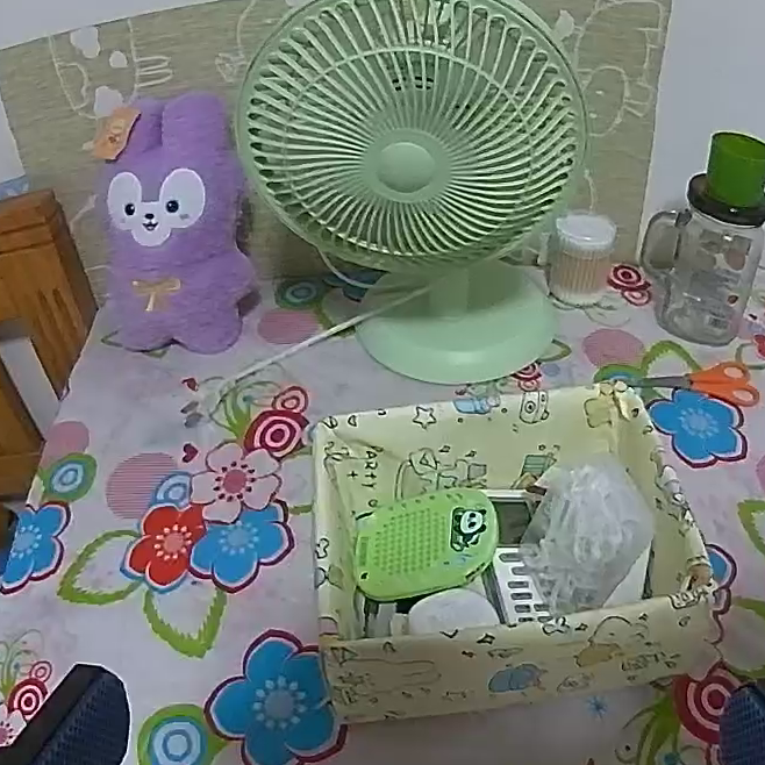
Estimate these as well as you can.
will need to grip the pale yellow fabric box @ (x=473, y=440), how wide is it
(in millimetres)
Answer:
Probably around 199 mm.
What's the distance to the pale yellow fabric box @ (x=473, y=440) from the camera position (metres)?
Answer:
The depth is 0.434 m.
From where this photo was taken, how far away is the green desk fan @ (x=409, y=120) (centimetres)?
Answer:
That's 36.9 cm.
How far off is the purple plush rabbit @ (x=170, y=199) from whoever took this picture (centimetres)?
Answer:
It's roughly 53.4 cm from the lens.
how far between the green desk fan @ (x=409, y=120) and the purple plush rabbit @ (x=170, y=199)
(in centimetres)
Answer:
My estimate is 26.0 cm.
